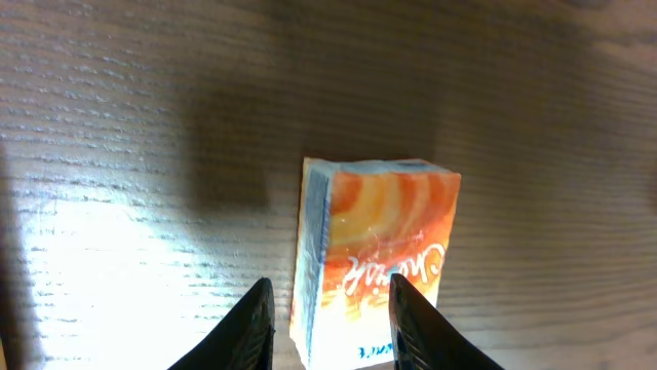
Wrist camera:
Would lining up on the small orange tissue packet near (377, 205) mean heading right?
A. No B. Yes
B.
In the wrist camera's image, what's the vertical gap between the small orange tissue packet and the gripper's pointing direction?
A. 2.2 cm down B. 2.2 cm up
B.
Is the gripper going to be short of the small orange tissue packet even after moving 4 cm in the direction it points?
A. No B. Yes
A.
